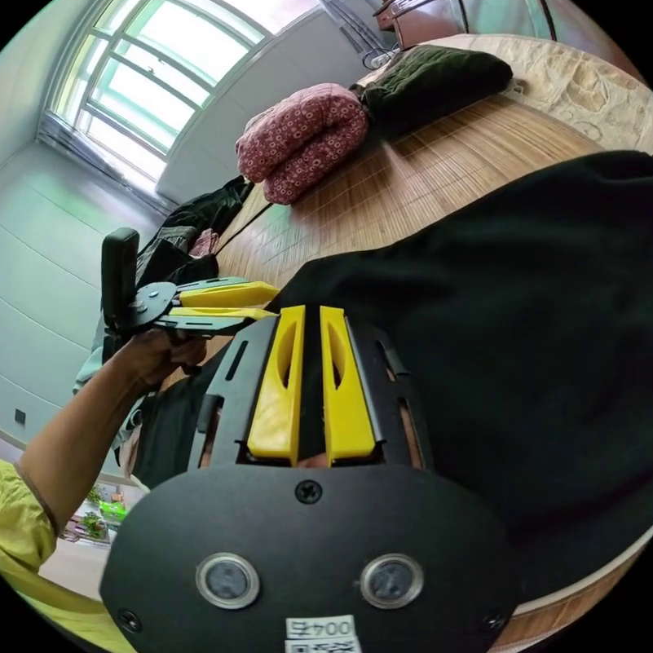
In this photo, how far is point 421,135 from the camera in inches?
12.60

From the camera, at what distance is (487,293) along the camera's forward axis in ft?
0.511

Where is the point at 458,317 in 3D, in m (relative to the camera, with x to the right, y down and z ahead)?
(0.103, -0.007, 0.162)

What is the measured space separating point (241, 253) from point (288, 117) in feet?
1.231

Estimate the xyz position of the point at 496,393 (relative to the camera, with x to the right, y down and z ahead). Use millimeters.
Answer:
(109, 43, 120)

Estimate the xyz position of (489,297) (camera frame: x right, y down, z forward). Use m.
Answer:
(0.129, -0.022, 0.154)

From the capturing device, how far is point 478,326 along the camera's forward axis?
150 mm

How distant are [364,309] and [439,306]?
70 millimetres

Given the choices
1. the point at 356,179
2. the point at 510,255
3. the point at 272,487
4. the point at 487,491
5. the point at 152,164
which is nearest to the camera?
the point at 272,487

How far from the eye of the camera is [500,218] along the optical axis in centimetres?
16.8

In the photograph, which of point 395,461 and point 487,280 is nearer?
point 395,461

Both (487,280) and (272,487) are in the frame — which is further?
(487,280)

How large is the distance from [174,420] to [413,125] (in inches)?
32.25

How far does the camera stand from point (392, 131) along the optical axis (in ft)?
1.170

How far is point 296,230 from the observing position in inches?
17.48

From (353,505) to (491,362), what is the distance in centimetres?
13.9

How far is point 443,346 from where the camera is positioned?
160 millimetres

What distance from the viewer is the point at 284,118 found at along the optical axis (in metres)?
0.338

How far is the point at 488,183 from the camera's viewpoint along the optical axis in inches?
8.05

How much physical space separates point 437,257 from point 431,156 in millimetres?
235

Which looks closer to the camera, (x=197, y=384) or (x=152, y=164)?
(x=197, y=384)

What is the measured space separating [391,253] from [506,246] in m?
0.113

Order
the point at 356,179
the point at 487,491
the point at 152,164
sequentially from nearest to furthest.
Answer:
the point at 487,491 → the point at 356,179 → the point at 152,164
